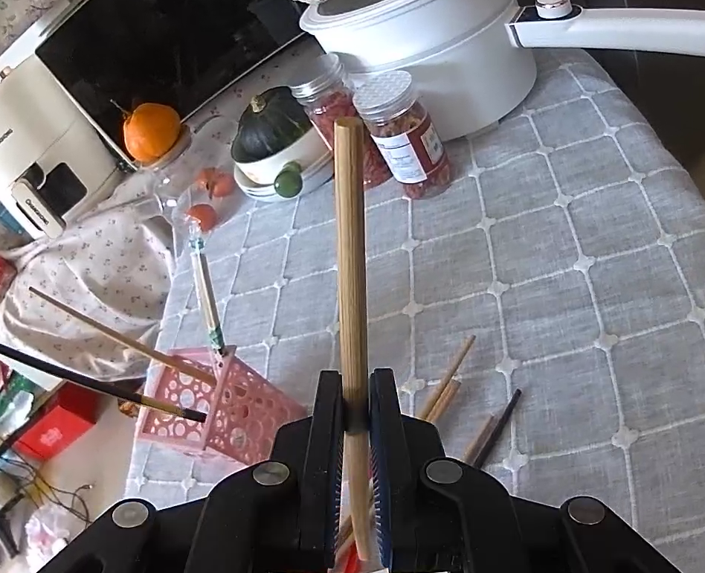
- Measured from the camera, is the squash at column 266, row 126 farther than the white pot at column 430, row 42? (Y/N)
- Y
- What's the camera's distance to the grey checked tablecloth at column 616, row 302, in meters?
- 0.285 m
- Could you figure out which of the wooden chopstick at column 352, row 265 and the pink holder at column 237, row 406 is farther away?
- The pink holder
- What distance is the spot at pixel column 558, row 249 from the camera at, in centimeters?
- 33.7 cm
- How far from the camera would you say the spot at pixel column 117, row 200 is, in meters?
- 0.666 m
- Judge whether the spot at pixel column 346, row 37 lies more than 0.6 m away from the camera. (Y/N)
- N
